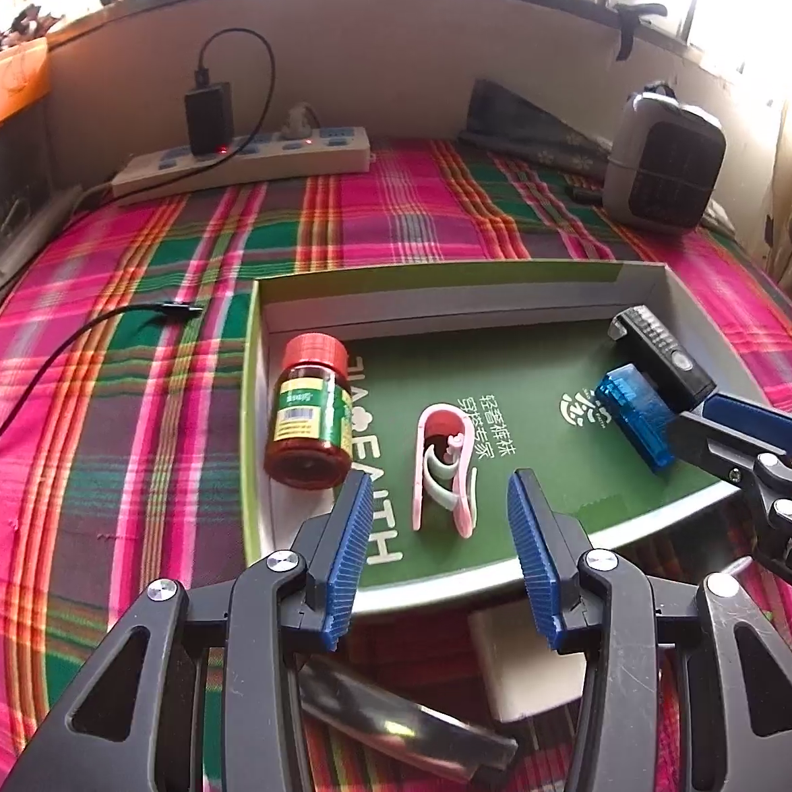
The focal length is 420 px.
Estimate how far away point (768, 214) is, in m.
0.420
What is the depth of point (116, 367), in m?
0.174
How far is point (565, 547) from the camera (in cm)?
8.1
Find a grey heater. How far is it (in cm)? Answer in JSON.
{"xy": [667, 165], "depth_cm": 29.5}
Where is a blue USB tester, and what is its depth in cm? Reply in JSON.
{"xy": [633, 415], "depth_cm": 17.9}
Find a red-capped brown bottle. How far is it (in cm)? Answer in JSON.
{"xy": [311, 415], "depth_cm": 13.5}
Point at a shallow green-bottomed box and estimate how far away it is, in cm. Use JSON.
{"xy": [465, 292], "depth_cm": 21.1}
